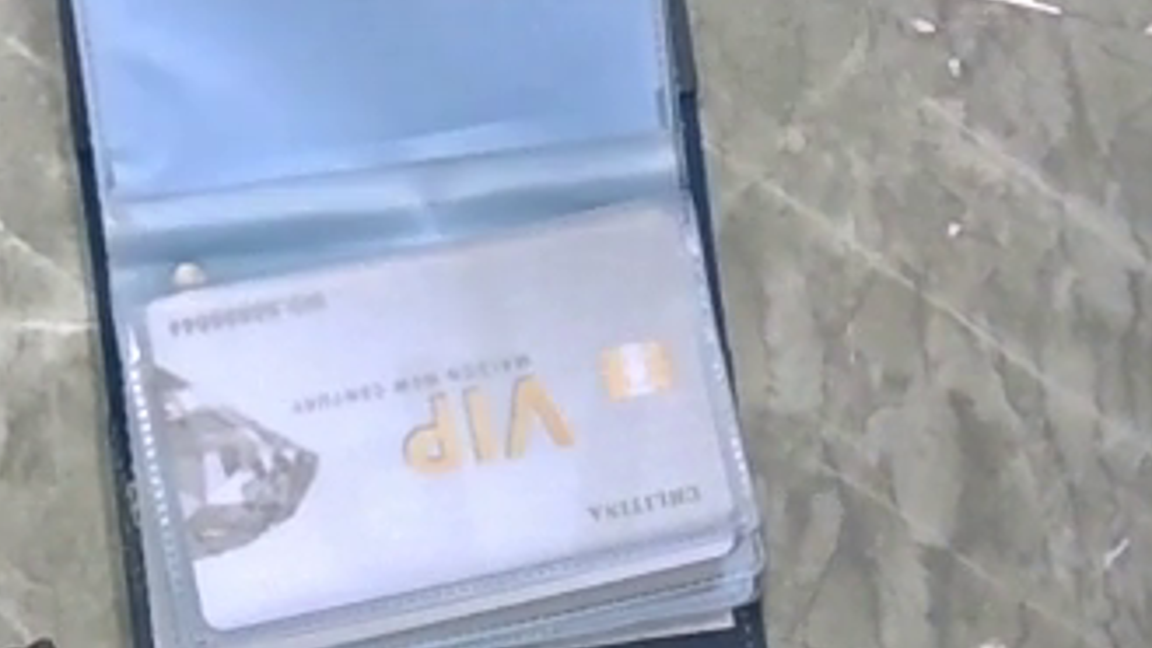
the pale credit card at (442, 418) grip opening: 2 in
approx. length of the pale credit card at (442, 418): 3 in
